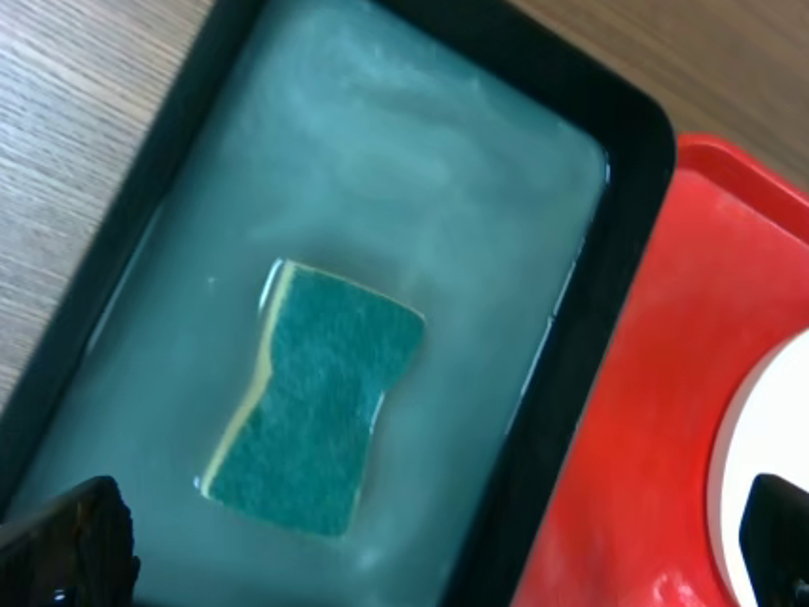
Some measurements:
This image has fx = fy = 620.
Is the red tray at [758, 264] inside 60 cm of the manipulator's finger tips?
yes

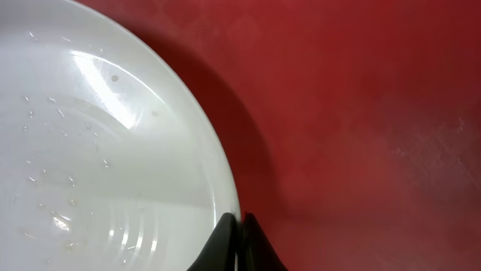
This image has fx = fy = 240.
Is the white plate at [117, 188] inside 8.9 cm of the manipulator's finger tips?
yes

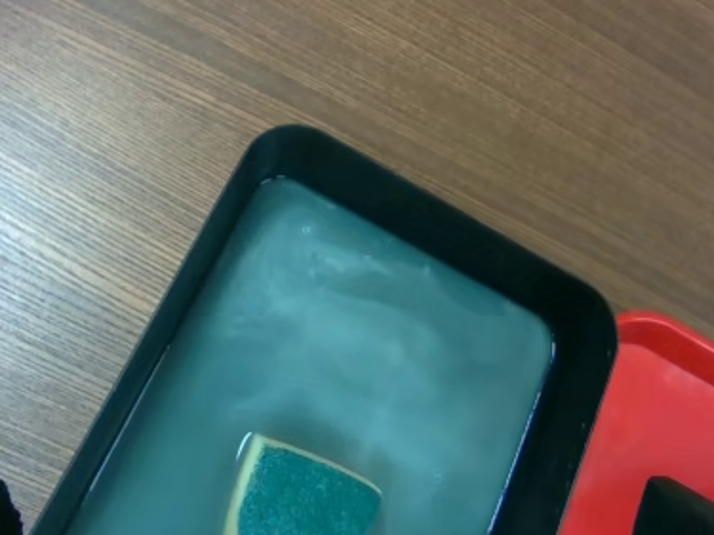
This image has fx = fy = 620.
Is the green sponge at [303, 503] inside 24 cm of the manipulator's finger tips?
yes

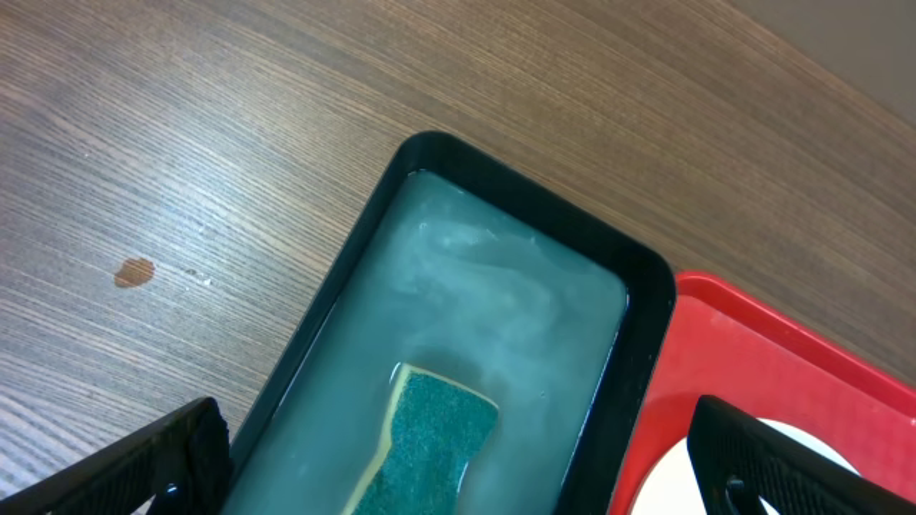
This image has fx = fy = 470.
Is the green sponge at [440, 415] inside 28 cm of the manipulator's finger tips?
yes

